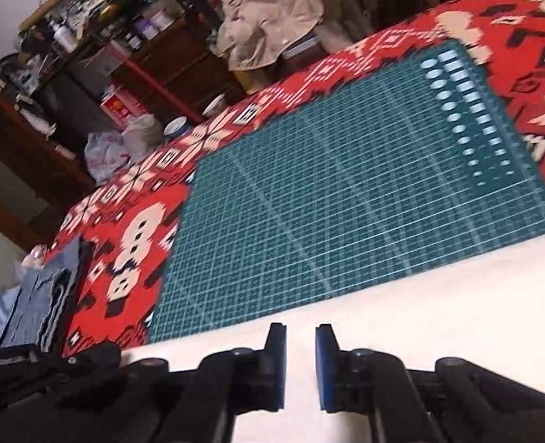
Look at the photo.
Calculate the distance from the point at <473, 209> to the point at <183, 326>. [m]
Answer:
0.213 meters
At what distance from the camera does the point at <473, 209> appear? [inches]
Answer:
8.9 inches
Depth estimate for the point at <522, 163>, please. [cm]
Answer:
22.7 centimeters
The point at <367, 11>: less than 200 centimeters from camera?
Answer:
yes
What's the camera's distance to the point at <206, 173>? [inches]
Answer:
16.8 inches
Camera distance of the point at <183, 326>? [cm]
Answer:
28.9 centimeters
